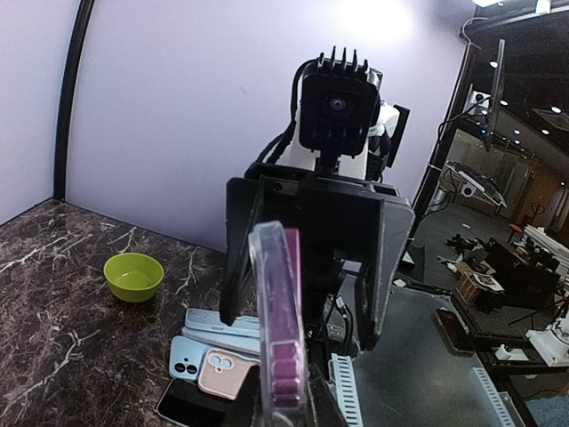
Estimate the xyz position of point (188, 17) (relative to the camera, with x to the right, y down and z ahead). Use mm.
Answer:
(-218, -481, 617)

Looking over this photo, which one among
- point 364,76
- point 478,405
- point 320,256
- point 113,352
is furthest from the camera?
point 478,405

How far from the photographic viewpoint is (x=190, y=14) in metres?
0.614

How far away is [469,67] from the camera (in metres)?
0.601

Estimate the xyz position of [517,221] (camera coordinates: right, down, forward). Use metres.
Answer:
(5.047, 0.132, 5.031)

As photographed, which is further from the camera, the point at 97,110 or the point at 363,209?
the point at 97,110

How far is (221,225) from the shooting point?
0.808 meters

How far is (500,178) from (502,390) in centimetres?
601.8

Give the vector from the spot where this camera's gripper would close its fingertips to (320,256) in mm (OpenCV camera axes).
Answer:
(27, -26, 112)

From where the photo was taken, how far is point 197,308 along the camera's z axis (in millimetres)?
544

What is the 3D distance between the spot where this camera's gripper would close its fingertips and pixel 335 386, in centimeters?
43.5

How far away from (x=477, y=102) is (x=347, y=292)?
1.912 ft

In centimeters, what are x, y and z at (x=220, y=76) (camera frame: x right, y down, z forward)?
(-13.6, -32.8, 67.0)

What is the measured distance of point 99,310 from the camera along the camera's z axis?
17.64 inches

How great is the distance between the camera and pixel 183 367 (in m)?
0.396

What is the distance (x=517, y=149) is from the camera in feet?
15.187

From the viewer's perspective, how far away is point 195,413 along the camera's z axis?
1.108 ft

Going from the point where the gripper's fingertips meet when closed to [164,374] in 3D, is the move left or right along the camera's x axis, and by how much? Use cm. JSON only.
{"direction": "left", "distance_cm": 16.7}

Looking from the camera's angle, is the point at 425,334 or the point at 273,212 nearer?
the point at 273,212

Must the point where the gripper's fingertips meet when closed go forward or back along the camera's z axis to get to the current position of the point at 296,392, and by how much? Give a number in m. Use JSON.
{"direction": "back", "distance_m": 0.027}

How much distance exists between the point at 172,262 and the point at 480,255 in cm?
355.2

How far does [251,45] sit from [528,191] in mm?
6688

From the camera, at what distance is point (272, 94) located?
67.8 centimetres

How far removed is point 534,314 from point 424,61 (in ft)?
12.157

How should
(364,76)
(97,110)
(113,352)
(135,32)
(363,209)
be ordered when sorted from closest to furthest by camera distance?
(364,76) < (363,209) < (113,352) < (135,32) < (97,110)

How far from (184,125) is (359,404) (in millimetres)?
709
